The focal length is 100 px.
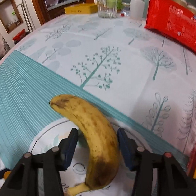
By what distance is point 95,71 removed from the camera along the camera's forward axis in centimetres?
17.1

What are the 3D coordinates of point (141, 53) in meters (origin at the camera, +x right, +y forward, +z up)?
(0.099, 0.192, 0.103)

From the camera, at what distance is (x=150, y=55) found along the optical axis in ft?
0.619

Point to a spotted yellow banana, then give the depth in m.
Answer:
(95, 130), 0.097 m

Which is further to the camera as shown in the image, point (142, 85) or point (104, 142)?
point (142, 85)

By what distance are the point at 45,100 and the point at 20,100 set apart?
70mm

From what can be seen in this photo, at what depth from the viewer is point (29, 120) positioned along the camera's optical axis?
0.136 m

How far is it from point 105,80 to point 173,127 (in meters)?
0.138

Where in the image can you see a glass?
[107, 10]

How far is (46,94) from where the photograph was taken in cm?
15.6

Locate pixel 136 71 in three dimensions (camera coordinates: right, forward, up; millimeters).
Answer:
(72, 168, 51)

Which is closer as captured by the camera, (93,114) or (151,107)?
(93,114)

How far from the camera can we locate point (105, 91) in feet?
0.497

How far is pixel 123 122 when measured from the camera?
12.9cm

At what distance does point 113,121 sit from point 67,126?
2.56 inches

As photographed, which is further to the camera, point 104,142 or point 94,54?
point 94,54

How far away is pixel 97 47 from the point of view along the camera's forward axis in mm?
204

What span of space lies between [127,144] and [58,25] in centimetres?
46.6

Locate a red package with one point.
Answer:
(177, 26)

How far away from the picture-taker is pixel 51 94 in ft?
0.507

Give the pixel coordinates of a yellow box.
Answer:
(79, 9)

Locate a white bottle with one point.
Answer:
(136, 8)
